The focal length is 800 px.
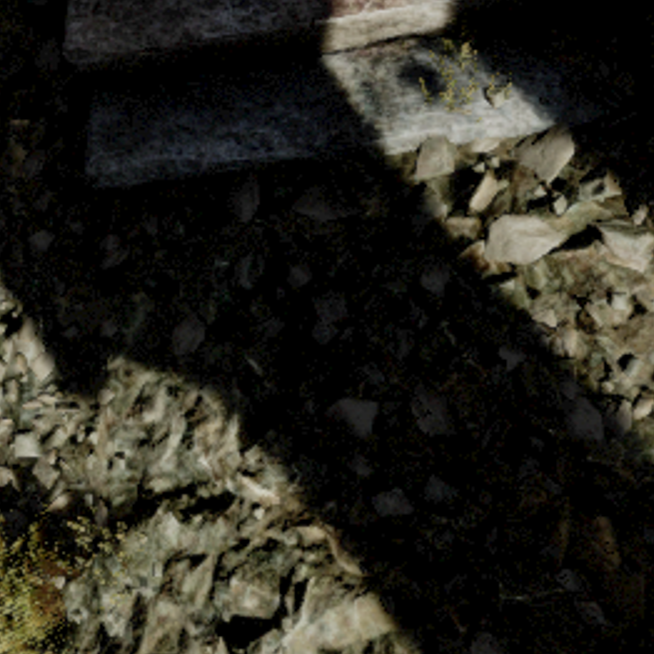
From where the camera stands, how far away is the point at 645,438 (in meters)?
3.08

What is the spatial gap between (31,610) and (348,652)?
125cm

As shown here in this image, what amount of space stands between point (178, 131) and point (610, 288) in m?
1.90

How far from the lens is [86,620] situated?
3444 mm

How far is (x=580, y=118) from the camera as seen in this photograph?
3266 mm

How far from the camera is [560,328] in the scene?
3176 mm

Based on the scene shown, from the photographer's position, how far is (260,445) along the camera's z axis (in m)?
3.39

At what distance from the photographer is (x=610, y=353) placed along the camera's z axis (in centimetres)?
314

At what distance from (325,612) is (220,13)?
241 centimetres

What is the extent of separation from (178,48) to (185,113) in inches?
13.0

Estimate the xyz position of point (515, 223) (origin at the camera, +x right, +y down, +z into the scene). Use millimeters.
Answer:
(716, -427, 3245)

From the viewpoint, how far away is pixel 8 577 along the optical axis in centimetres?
341

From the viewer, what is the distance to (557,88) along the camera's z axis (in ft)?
10.8

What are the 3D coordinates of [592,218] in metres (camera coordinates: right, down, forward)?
(0.99, -0.44, 3.22)

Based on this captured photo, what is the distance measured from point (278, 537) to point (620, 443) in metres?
1.28

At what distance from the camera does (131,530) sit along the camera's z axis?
3.46 meters

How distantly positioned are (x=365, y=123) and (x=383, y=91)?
0.17 metres

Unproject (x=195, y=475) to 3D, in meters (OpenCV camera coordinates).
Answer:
(-0.56, 0.58, 3.43)
